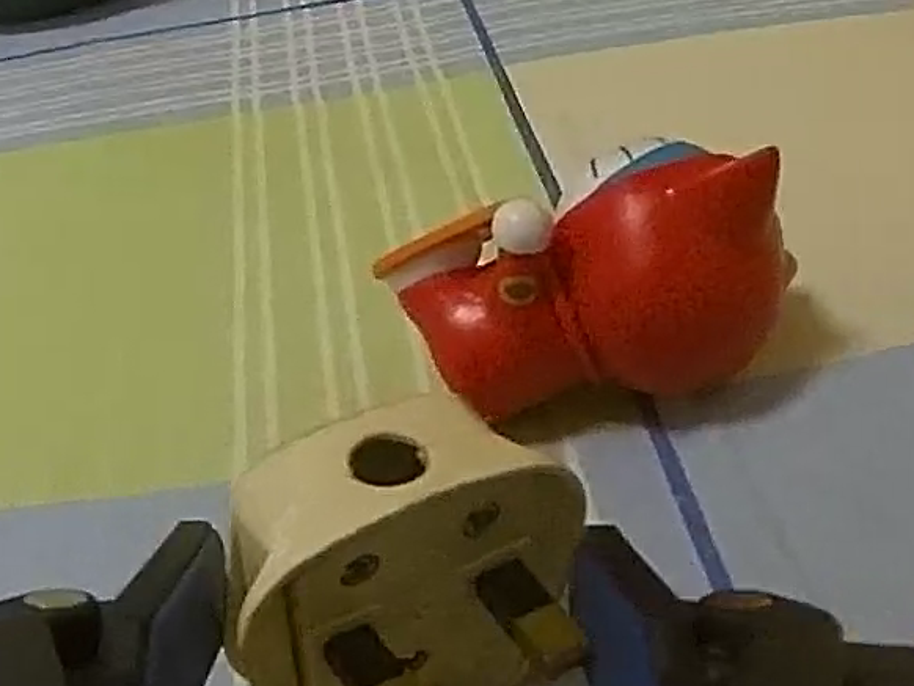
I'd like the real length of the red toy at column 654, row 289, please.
Approximately 6.3cm.
